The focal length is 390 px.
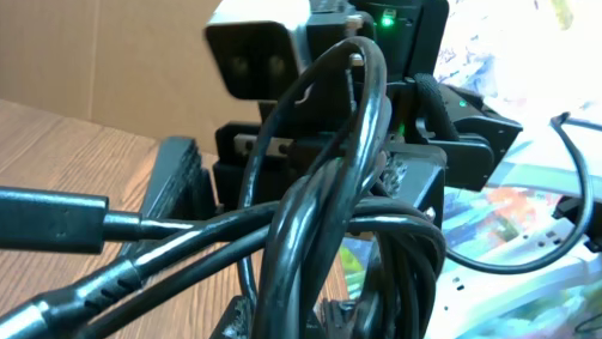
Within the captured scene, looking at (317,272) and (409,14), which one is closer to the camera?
(317,272)

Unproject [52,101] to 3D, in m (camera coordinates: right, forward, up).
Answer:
(-0.554, 0.834, 0.152)

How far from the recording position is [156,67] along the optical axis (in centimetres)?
81.0

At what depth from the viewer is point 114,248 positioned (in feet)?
1.91

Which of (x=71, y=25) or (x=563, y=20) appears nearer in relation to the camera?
(x=71, y=25)

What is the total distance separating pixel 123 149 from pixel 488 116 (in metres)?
0.75

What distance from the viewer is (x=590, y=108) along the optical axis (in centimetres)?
92.9

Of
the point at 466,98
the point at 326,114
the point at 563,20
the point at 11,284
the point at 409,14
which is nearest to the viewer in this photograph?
the point at 326,114

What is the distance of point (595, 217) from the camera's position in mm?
376

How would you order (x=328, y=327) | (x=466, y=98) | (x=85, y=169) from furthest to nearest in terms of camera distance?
(x=85, y=169) → (x=328, y=327) → (x=466, y=98)

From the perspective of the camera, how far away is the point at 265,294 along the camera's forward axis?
71 millimetres

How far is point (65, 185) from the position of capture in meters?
0.67

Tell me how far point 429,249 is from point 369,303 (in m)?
0.03

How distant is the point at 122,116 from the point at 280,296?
897 millimetres

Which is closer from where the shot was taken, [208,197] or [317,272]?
[317,272]

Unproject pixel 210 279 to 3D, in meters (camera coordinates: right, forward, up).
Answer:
(-0.144, 0.600, -0.173)

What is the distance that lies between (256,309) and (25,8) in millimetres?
921

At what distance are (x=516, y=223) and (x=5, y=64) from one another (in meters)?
1.30

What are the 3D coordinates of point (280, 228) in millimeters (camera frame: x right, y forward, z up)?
(-4, 77, -12)

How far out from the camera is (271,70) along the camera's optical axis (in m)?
0.17

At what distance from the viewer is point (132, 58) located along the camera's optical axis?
2.616 feet

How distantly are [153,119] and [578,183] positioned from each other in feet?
2.58

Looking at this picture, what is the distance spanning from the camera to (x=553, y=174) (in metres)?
0.32
